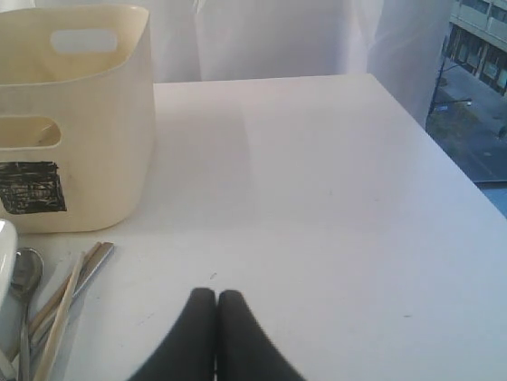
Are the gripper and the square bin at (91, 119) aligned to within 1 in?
no
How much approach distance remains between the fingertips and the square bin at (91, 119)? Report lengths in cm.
Still 22.3 cm.
